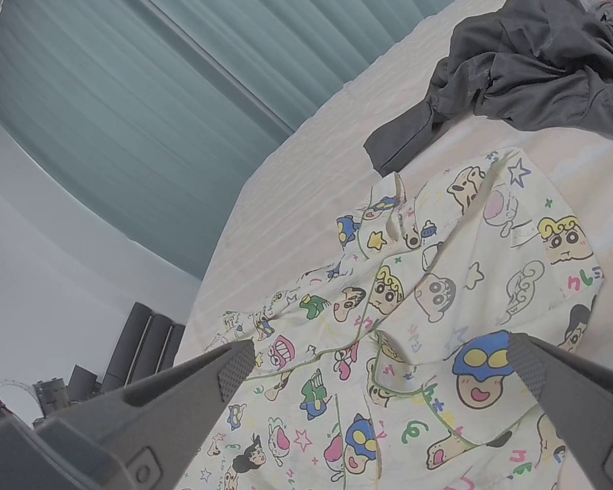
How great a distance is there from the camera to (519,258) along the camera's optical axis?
15.0 cm

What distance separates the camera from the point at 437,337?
7.46 inches

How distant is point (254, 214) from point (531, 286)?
2.773ft

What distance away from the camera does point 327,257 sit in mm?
406

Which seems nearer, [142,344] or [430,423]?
[430,423]

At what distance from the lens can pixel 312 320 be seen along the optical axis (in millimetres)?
335

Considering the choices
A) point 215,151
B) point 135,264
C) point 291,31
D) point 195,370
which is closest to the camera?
point 195,370

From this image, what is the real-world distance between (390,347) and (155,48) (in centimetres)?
179.2

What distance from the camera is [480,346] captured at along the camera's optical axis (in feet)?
0.453

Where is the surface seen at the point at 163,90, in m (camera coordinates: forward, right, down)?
(1.388, -0.897, -0.865)

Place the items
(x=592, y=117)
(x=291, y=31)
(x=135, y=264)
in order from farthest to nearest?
(x=135, y=264) → (x=291, y=31) → (x=592, y=117)

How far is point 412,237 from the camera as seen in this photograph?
25.5cm

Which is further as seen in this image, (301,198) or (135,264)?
(135,264)

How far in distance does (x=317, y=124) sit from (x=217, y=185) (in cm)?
108.5

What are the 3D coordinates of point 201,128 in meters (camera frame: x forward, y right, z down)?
(1.554, -0.675, -0.688)

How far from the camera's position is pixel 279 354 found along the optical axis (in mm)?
357

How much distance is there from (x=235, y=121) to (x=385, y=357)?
1596 millimetres

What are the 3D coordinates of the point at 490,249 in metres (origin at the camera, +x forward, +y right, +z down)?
(0.172, 0.138, 0.007)

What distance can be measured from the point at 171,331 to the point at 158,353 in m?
0.210

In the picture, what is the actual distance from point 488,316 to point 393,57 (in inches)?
36.95

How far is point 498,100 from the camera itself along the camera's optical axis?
219 mm

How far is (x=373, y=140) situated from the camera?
404 millimetres

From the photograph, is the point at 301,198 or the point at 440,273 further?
the point at 301,198
